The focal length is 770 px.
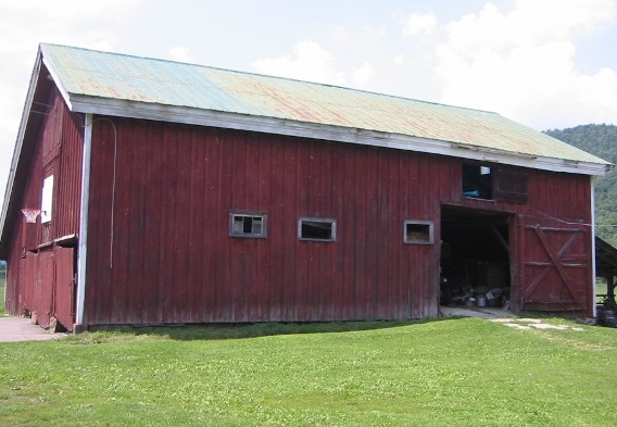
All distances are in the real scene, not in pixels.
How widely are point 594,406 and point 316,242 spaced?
34.0ft

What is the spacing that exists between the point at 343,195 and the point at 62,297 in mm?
7300

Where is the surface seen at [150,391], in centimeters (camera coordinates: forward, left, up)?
(996, 205, -231)

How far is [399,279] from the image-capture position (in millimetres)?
20384

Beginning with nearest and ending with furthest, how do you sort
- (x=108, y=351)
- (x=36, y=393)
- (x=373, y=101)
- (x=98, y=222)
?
(x=36, y=393)
(x=108, y=351)
(x=98, y=222)
(x=373, y=101)

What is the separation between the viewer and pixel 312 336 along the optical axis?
1659 centimetres

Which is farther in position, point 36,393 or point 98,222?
point 98,222

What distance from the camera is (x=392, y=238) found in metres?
20.4

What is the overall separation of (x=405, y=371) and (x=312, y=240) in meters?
7.45

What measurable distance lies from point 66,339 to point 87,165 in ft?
12.2

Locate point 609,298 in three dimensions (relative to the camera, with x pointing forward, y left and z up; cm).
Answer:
(2913, -1134, -318)

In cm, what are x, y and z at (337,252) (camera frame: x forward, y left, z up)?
(1948, -73, -99)

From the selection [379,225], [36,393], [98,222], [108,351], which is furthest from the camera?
[379,225]

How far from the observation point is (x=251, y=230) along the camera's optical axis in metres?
18.4

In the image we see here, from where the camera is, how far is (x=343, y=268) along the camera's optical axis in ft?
64.1

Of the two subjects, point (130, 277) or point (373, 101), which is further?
point (373, 101)

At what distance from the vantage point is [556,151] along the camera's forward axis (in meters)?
24.6

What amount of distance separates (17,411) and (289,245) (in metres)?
10.8

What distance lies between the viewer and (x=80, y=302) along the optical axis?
53.5 ft

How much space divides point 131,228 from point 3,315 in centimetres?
1260

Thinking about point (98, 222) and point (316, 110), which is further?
point (316, 110)

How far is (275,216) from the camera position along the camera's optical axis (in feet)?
61.2

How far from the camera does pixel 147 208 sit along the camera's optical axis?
17.1 metres
